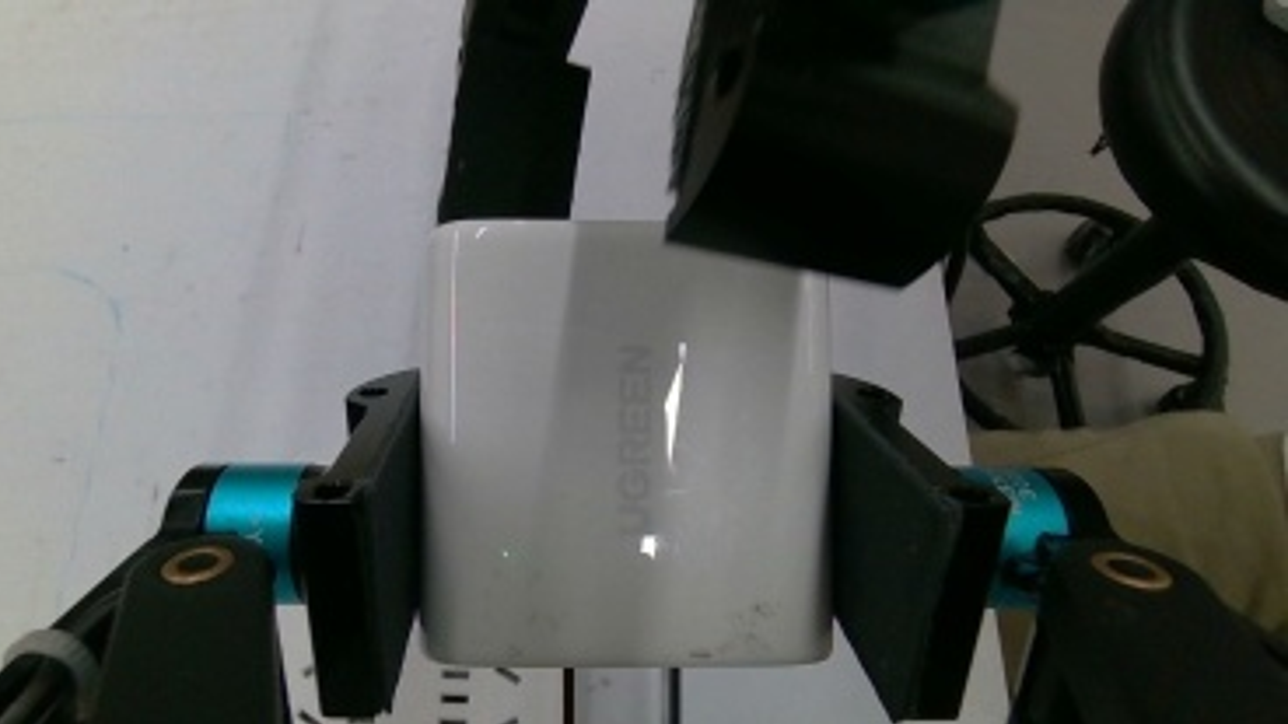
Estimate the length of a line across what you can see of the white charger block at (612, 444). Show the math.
Real size ≈ 4.1 cm
Endpoints: (425, 444), (827, 444)
Size in pixels = 827 - 425 = 402 px
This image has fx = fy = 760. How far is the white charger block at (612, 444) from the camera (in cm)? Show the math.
Depth = focal length * real size / size in pixels = 760 * 4.1 / 402 = 7.8 cm
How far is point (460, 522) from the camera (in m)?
0.08
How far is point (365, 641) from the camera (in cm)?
6.6
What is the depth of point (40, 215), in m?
0.30
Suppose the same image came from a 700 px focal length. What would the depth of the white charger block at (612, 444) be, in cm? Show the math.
Depth = focal length * real size / size in pixels = 700 * 4.1 / 402 = 7.1 cm
